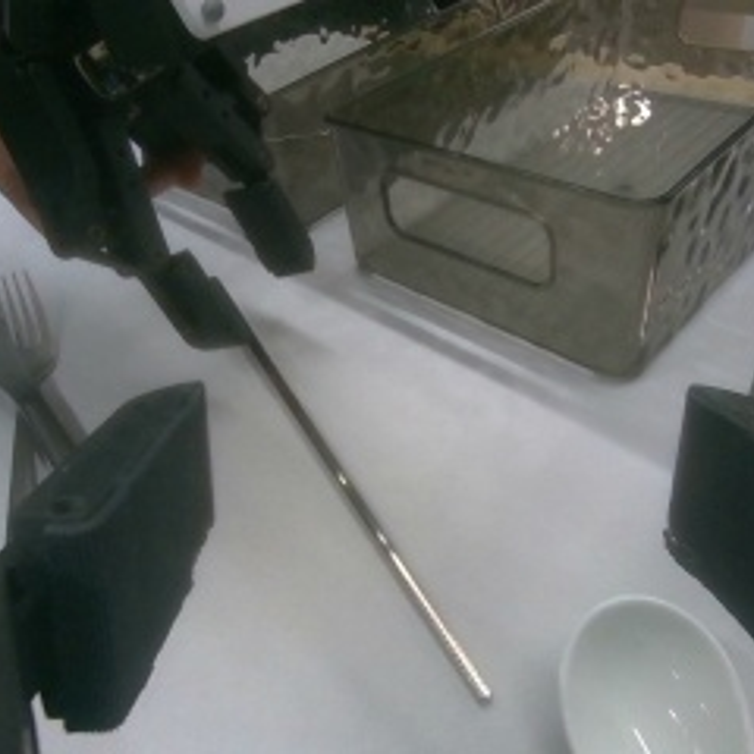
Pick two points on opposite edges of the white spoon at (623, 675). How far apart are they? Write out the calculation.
Physical size ≈ 4.1 cm
Edges: (560, 675), (736, 675)
Apparent size = 736 − 560 = 176 px
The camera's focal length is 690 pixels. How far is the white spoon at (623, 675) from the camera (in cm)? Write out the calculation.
Depth = focal length × physical size / apparent size = 690 × 4.1 / 176 = 16.1 cm
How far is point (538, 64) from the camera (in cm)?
38.1
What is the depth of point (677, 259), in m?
0.234
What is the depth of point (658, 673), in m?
0.167
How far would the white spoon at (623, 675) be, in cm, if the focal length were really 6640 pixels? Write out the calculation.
Depth = focal length × physical size / apparent size = 6640 × 4.1 / 176 = 154.7 cm
